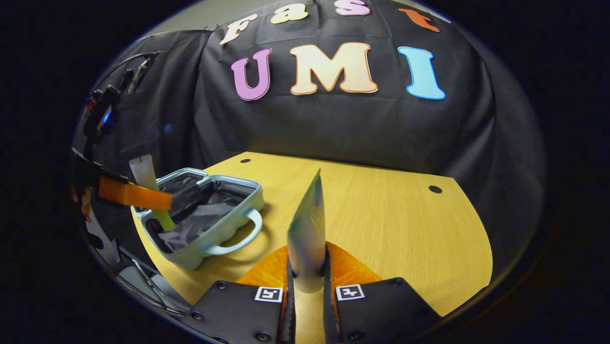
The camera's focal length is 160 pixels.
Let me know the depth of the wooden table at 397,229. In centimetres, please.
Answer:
30 cm
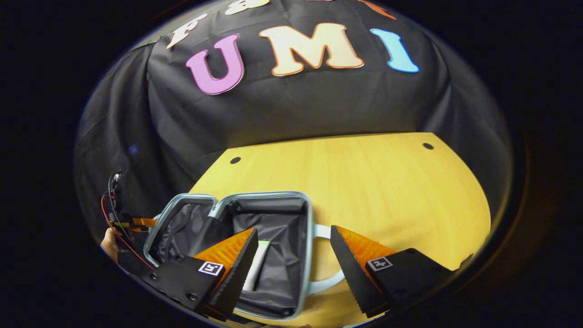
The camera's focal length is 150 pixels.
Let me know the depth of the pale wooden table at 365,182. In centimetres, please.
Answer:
37 cm
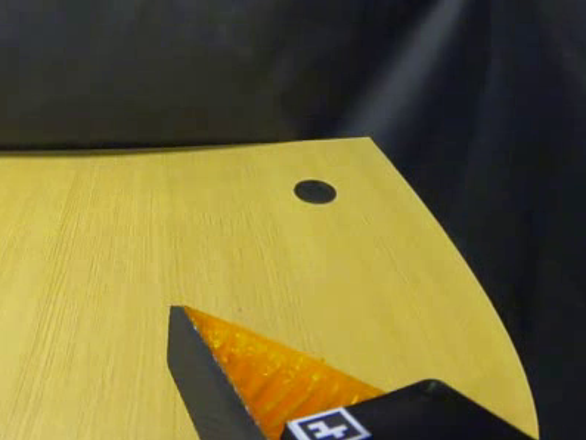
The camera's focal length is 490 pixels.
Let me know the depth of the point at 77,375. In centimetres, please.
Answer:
35 cm
